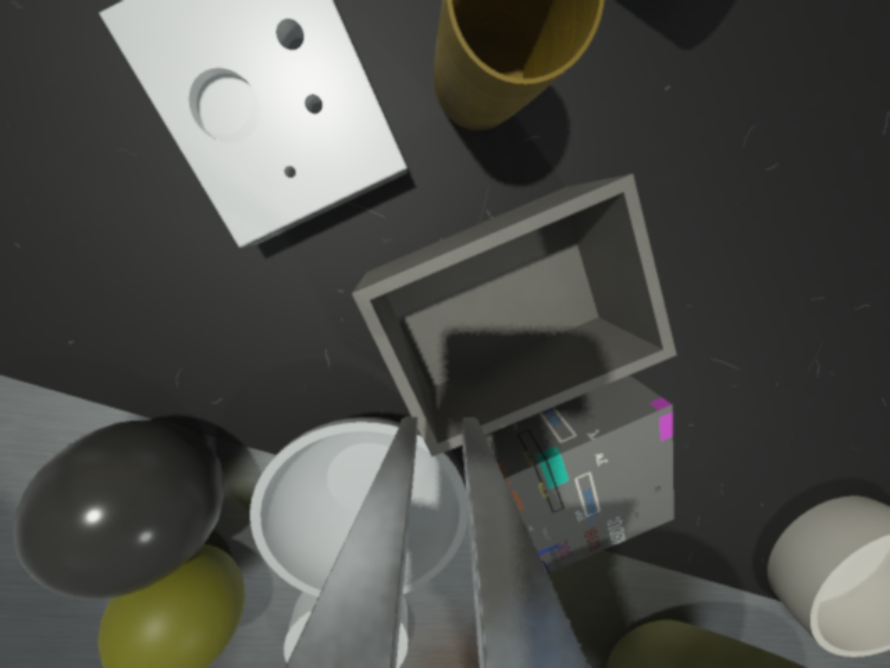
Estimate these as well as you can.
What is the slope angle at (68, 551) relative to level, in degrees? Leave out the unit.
10
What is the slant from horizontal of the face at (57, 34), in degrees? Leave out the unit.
0
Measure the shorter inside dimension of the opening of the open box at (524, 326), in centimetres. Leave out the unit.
5.8
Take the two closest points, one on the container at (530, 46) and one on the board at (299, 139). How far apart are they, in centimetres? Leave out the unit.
2.3
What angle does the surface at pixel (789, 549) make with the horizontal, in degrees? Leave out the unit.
82
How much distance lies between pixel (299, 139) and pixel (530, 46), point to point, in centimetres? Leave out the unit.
9.3
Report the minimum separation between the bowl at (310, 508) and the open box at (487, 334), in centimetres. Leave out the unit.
0.5
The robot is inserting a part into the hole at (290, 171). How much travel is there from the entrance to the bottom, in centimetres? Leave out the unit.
0.8
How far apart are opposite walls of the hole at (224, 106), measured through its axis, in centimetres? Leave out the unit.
2.4
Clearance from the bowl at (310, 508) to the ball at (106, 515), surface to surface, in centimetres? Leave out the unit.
1.3
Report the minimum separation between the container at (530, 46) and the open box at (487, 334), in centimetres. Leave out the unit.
3.3
